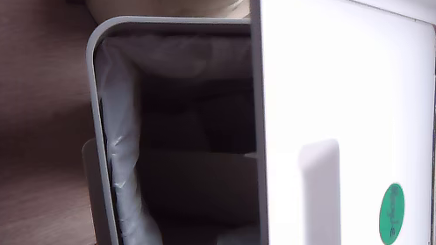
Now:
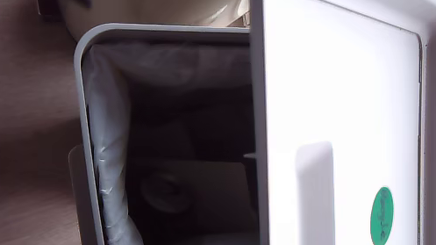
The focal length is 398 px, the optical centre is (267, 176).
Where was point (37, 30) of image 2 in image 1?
[59, 11]
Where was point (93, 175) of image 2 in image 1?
[106, 169]
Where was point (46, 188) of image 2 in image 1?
[62, 169]
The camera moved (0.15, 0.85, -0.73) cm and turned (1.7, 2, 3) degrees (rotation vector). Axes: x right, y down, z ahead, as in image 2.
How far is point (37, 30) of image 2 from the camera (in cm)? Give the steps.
Same point in image 1: (59, 11)
Lens distortion: small
With the camera's turn undone = (59, 11) rotated by (-1.7, -2, -3) degrees = (35, 33)
Disparity in y = 33 - 30 = 3 px, too small to triangulate
Estimated depth ≈ 83.0 cm
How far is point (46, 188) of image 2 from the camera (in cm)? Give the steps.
Same point in image 1: (62, 169)
Lens distortion: small
With the camera's turn undone = (62, 169) rotated by (-1.7, -2, -3) degrees = (44, 192)
Disparity in y = 192 - 188 = 4 px, too small to triangulate
Estimated depth ≈ 85.4 cm
